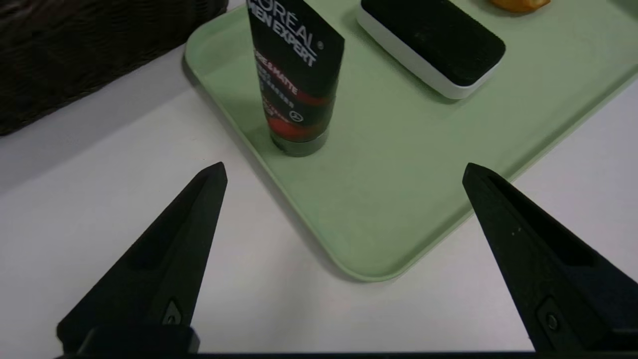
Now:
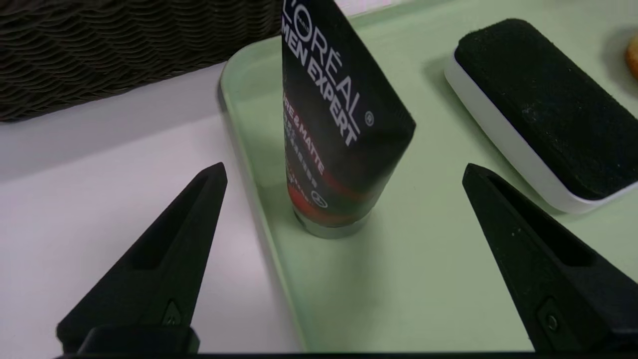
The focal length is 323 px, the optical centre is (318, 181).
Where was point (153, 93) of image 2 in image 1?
[127, 84]
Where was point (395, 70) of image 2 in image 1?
hidden
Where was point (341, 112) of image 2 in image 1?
[302, 48]
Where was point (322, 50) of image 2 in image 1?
[281, 13]
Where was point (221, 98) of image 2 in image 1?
[190, 74]
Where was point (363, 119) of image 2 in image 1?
[317, 47]
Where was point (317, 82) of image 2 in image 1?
[281, 34]
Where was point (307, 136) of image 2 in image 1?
[280, 74]
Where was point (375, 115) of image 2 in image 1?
[323, 42]
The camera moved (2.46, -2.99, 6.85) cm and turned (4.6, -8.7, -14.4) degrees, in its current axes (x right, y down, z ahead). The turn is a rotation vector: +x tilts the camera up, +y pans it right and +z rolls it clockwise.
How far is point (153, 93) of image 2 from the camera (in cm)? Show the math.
Same point in image 1: (127, 84)
Lens distortion: small
Corrected for the turn = (127, 84) rotated by (-4.6, 8.7, 14.4) degrees = (215, 83)
Disparity in x = 215 - 153 = 62 px
Pixels from centre = 215 - 318 = -103 px
Depth = (focal length × move right - pixels from centre × move ahead) / disparity = (323 × 2.46 - (-103) × 6.85) / 62 = (794.58 - (-705.55)) / 62 = 1500.13 / 62 = 24.2 cm
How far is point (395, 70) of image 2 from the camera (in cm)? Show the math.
Same point in image 1: hidden, so can't triangulate
Estimated depth ≈ 23.9 cm
